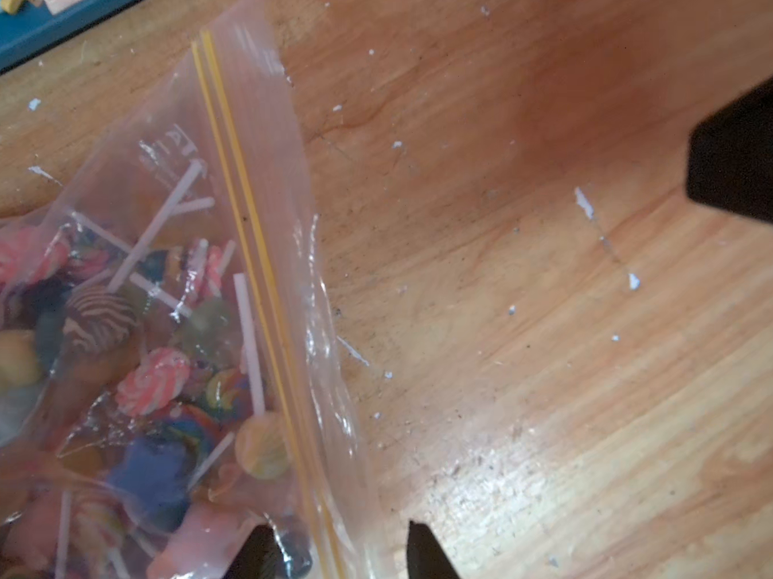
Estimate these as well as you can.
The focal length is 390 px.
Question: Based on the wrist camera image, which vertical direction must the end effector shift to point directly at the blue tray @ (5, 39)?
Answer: up

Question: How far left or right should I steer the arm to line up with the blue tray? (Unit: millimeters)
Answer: left: 126 mm

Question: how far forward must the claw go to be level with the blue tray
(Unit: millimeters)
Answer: around 115 mm

